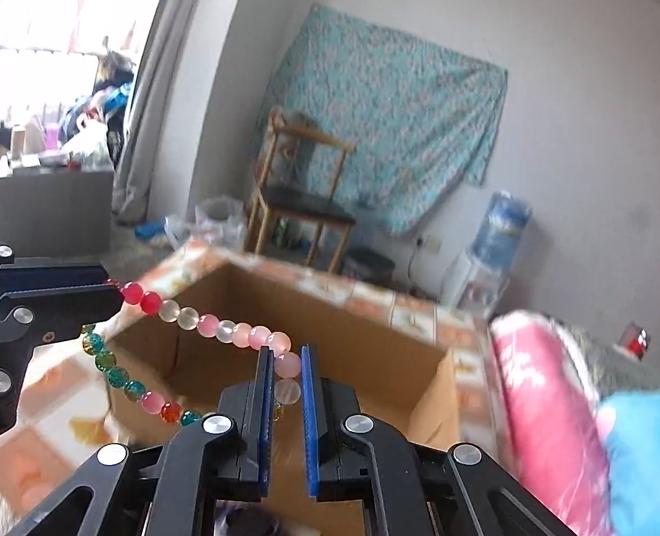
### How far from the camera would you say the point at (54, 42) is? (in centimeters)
140.4 centimeters

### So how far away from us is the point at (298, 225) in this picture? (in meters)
1.950 meters

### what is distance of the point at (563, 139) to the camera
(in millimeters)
1522 millimeters

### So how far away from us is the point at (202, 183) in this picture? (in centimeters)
164.5 centimeters

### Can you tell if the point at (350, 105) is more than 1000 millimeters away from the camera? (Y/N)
Y

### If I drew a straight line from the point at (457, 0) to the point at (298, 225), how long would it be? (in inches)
66.4 inches

